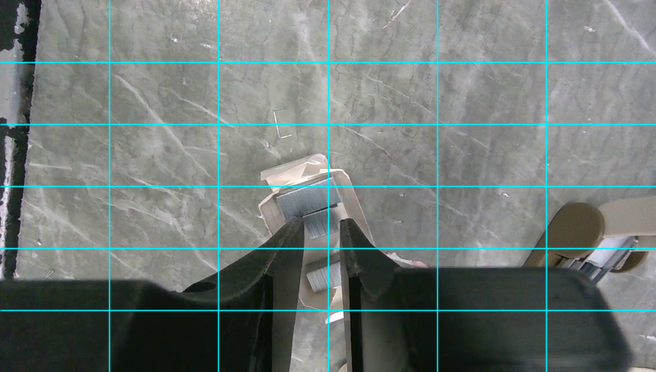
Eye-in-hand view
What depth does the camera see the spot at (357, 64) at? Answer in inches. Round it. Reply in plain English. Looks like 5in.
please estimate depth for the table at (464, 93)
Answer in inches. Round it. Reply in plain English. Approximately 6in.
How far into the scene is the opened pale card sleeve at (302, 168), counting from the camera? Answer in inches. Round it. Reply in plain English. 6in or so.
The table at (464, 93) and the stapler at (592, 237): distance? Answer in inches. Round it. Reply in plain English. They're about 3in apart.
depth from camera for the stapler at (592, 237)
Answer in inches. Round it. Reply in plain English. 6in, roughly.
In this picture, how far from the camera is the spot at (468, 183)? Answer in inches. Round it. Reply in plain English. I'd estimate 6in.
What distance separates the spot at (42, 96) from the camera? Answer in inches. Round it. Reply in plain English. The depth is 5in.
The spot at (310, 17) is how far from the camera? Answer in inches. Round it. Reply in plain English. The camera is 5in from the spot at (310, 17).
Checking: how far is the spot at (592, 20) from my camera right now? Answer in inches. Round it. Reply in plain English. I'd estimate 5in.
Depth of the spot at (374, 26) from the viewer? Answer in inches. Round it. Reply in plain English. It's 5in away.
